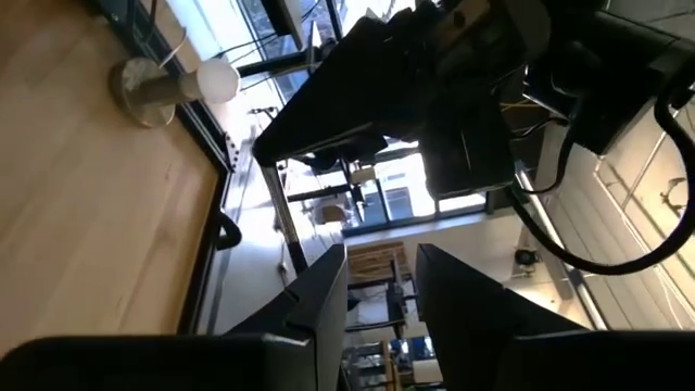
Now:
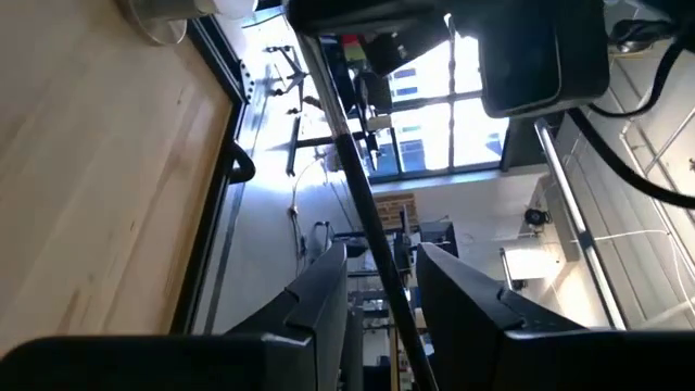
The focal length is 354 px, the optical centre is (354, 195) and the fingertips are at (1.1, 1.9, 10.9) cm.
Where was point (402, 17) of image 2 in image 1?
[353, 131]
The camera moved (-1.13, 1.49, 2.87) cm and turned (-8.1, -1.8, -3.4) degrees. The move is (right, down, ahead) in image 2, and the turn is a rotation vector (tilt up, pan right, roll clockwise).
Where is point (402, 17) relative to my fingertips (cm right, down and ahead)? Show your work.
In image 1: (353, 131)
Lens distortion: small
With the camera's turn undone = (353, 131) rotated by (8.1, 1.8, 3.4) degrees = (370, 78)
Shift in y = 78 - 17 = 61 px
Pixels from centre = 78 - 195 = -117 px
Depth = (focal length × move down - pixels from centre × move ahead) / shift = (354 × 1.49 - (-117) × 2.87) / 61 = (527.46 - (-335.79)) / 61 = 863.25 / 61 = 14.2 cm
Right of the camera = (x - centre x) × depth / focal length = (402 - 354) × 14.2 / 354 = 1.9 cm
Down from the camera = (y - centre y) × depth / focal length = (17 - 195) × 14.2 / 354 = -7.1 cm
From the fingertips = (right, down, depth) - fingertips = (1.9, -7.1, 14.2) - (1.1, 1.9, 10.9) = (0.8, -9.0, 3.3) cm
Between the fingers? no
